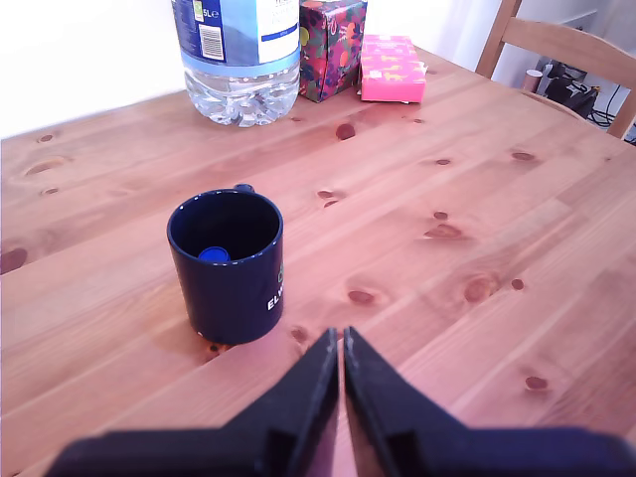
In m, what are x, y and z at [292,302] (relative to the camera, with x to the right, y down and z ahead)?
(-0.025, 0.052, 0.388)

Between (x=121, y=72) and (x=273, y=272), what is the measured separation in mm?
435

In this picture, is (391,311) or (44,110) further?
(44,110)

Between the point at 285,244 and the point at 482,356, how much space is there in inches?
7.95

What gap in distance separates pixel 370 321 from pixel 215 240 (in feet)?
0.47

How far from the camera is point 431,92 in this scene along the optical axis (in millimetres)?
661

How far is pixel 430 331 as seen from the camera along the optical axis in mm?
369

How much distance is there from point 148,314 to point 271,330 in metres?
0.11

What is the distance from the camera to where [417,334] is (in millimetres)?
367

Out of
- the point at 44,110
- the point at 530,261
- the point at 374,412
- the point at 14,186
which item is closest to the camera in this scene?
the point at 374,412

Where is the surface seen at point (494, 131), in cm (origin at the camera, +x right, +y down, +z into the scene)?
(22.6, -14.4, 58.6)

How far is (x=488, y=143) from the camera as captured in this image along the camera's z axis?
0.57 metres

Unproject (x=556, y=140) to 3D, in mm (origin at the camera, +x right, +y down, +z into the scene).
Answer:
(298, -129, 572)

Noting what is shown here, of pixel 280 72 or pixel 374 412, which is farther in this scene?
pixel 280 72

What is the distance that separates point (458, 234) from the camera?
1.478ft

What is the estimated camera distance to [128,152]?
1.801 ft

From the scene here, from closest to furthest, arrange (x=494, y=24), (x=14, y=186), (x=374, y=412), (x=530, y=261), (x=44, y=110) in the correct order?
(x=374, y=412), (x=530, y=261), (x=14, y=186), (x=44, y=110), (x=494, y=24)

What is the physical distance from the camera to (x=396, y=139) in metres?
0.57

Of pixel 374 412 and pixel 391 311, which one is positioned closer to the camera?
pixel 374 412

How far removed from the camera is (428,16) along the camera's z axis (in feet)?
2.82

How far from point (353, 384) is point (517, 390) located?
0.938ft

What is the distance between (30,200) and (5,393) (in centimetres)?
23.4

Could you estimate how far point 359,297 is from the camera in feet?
1.29
